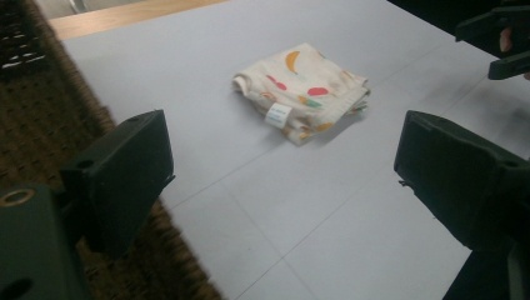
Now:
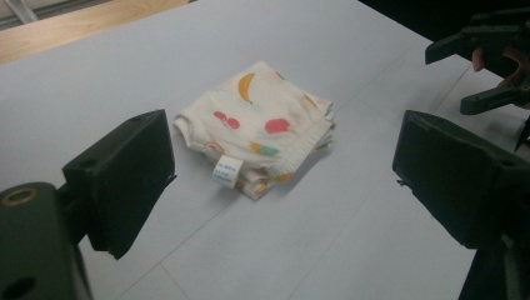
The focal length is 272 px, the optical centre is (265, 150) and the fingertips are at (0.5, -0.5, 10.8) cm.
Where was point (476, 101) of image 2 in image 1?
[505, 64]
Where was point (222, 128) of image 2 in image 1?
[273, 87]
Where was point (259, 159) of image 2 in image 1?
[305, 108]
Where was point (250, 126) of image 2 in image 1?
[295, 91]
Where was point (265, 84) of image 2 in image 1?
[309, 60]
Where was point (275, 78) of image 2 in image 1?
[317, 56]
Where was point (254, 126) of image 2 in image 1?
[298, 91]
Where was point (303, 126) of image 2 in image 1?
[341, 92]
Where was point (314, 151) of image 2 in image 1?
[351, 112]
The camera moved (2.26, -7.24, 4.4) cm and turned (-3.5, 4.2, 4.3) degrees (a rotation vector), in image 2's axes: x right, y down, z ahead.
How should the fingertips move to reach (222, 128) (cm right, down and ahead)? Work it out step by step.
In image 1: (273, 87)
Lens distortion: small
With the camera's turn undone = (273, 87) rotated by (3.5, -4.2, -4.3) degrees = (248, 69)
Disparity in y = 69 - 128 = -59 px
Pixels from centre = 69 - 150 = -81 px
Depth = (focal length * move down - pixels from centre * move ahead) / disparity = (272 * (-7.24) - (-81) * 4.4) / (-59) = (-1969.28 - (-356.4)) / (-59) = -1612.88 / (-59) = 27.3 cm
Right of the camera = (x - centre x) * depth / focal length = (222 - 265) * 27.3 / 272 = -4.3 cm
Down from the camera = (y - centre y) * depth / focal length = (128 - 150) * 27.3 / 272 = -2.2 cm
Offset = (right, down, depth) - fingertips = (-4.3, -2.2, 27.3) - (0.5, -0.5, 10.8) = (-4.8, -1.7, 16.5) cm
Between the fingers? no
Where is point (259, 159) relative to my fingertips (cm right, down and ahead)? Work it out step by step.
In image 1: (305, 108)
Lens distortion: small
With the camera's turn undone = (305, 108) rotated by (3.5, -4.2, -4.3) degrees = (281, 89)
Disparity in y = 89 - 159 = -70 px
Pixels from centre = 89 - 150 = -61 px
Depth = (focal length * move down - pixels from centre * move ahead) / disparity = (272 * (-7.24) - (-61) * 4.4) / (-70) = (-1969.28 - (-268.4)) / (-70) = -1700.88 / (-70) = 24.3 cm
Right of the camera = (x - centre x) * depth / focal length = (259 - 265) * 24.3 / 272 = -0.5 cm
Down from the camera = (y - centre y) * depth / focal length = (159 - 150) * 24.3 / 272 = 0.8 cm
Offset = (right, down, depth) - fingertips = (-0.5, 0.8, 24.3) - (0.5, -0.5, 10.8) = (-1.0, 1.3, 13.5) cm
Between the fingers? no
